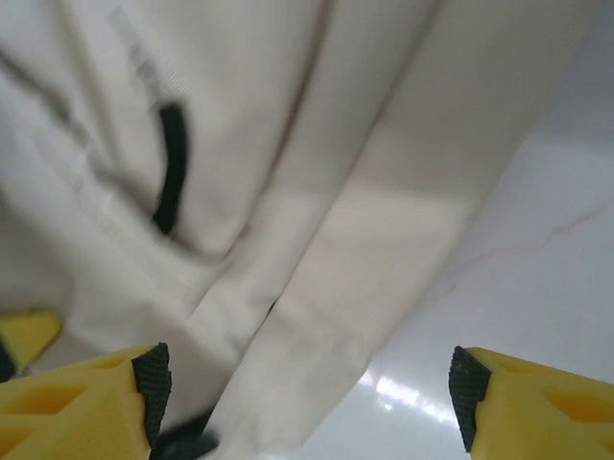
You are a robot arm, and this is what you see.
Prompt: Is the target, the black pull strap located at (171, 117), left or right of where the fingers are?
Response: Left

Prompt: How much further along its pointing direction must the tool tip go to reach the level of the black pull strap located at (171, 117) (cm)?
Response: 7.6 centimetres

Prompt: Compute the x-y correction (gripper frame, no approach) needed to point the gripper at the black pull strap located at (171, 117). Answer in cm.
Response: 5.3 centimetres left; 4.7 centimetres up

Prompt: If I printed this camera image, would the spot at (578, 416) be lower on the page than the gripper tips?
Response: Yes

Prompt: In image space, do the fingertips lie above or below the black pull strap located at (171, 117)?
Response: Below

